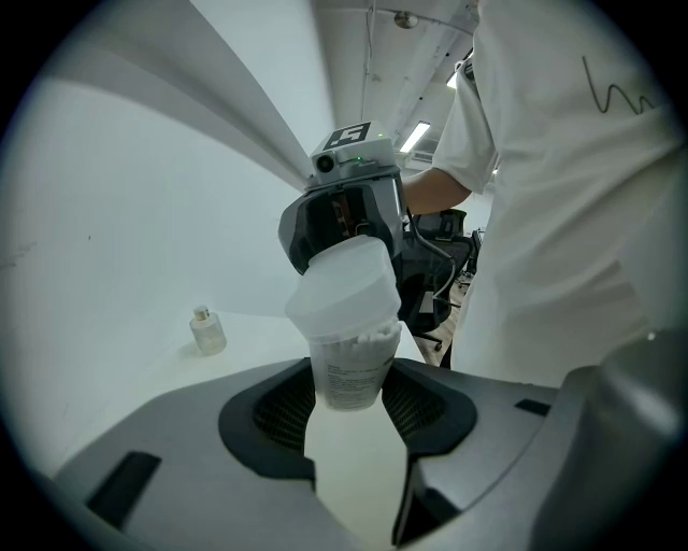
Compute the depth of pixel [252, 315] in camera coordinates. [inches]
~17.4 in
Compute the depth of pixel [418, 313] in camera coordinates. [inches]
~40.4 in
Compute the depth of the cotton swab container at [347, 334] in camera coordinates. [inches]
~2.8 in
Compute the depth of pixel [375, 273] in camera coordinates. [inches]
~2.8 in
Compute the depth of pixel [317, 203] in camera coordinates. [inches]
~5.8 in
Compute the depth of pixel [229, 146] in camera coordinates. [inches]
~16.7 in
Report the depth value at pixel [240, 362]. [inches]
~11.0 in
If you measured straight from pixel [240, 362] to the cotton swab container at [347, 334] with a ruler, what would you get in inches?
~13.2 in
